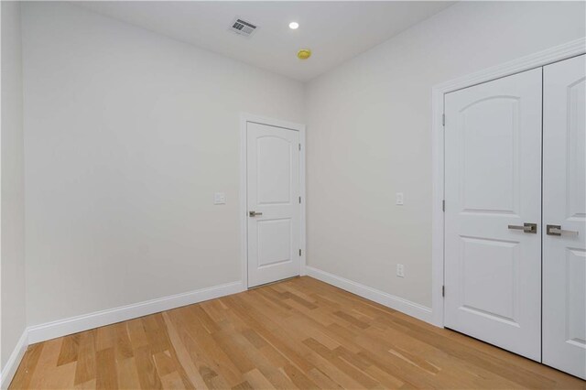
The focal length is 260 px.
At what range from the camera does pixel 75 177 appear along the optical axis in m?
2.31

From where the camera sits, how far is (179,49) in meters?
2.85

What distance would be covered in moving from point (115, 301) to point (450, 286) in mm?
3117

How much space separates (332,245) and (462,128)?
2.02 meters

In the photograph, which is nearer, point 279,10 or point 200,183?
point 279,10

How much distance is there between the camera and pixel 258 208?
11.3 feet

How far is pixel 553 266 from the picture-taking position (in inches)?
71.2

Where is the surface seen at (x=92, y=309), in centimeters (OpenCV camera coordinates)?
(-184, 105, 237)

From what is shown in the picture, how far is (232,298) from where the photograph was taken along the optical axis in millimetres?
3049

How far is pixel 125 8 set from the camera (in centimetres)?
233

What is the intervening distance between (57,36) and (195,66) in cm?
117

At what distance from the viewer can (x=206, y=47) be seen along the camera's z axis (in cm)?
297

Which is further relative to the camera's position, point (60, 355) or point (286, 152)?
point (286, 152)

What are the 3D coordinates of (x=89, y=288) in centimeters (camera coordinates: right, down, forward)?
(-185, 85, 236)

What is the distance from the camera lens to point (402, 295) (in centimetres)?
269

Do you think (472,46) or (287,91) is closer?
(472,46)

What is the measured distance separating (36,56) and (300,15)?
7.49 feet

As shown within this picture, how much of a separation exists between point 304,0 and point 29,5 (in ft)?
7.43

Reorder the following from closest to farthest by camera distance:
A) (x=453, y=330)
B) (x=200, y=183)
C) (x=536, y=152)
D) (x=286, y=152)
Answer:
(x=536, y=152) → (x=453, y=330) → (x=200, y=183) → (x=286, y=152)

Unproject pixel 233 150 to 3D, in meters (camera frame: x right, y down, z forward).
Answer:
(-0.74, -0.55, 3.21)

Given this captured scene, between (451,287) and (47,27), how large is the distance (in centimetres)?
415

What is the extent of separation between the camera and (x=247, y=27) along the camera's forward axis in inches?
102

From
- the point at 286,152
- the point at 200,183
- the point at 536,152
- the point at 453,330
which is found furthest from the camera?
the point at 286,152
